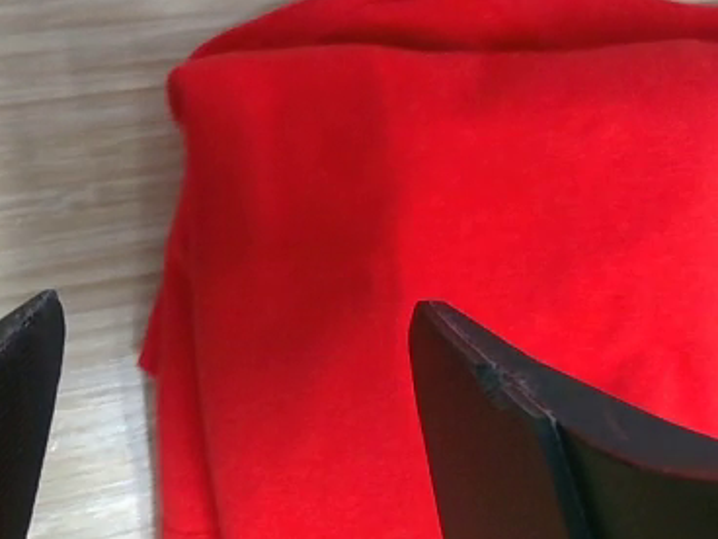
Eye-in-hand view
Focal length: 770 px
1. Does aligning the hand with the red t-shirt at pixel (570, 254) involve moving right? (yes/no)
yes
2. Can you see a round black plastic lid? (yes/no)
no
